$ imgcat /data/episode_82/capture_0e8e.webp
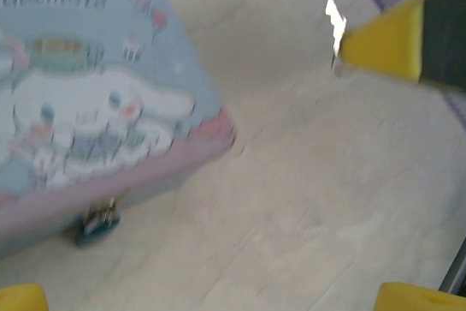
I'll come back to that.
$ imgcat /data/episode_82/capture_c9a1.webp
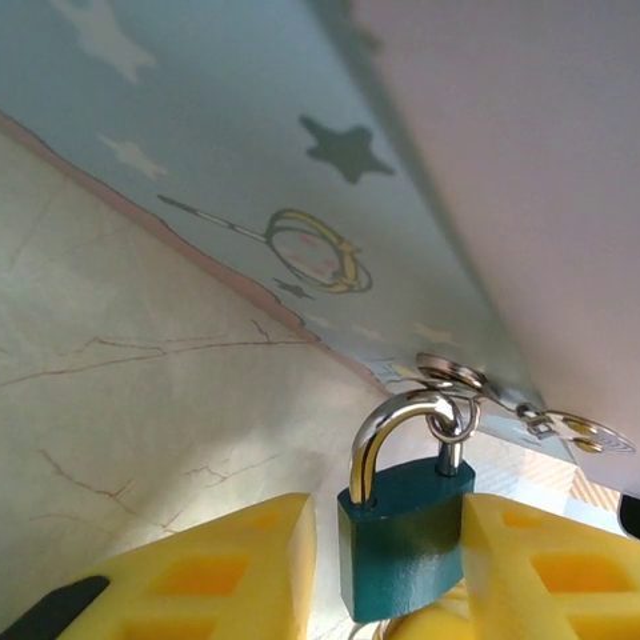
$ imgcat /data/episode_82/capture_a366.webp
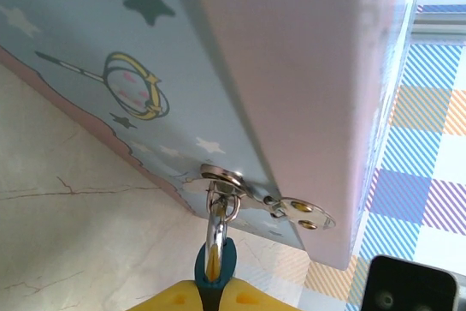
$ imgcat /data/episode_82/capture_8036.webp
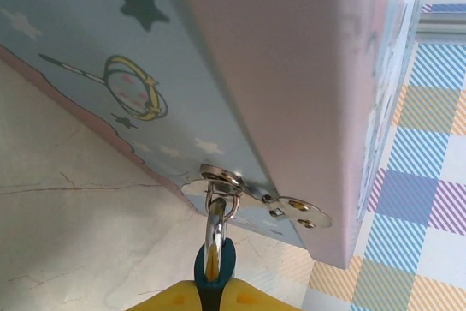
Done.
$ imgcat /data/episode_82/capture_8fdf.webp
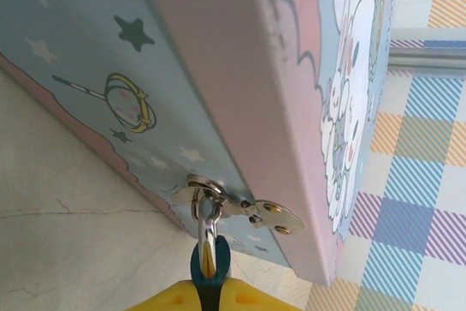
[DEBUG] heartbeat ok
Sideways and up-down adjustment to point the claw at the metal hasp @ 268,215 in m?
Aligning the claw with the metal hasp @ 268,215 in the tool frame takes 0.015 metres right and 0.023 metres up.
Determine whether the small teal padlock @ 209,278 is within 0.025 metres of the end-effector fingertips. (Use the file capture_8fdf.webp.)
Yes
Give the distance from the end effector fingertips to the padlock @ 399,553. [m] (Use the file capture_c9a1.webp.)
Distance from the fingertips to the padlock @ 399,553: 0.006 metres.
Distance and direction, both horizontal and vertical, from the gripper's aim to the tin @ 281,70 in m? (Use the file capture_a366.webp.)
For a straight-on approach to the tin @ 281,70, shift the end effector 0.008 metres right and 0.066 metres up.
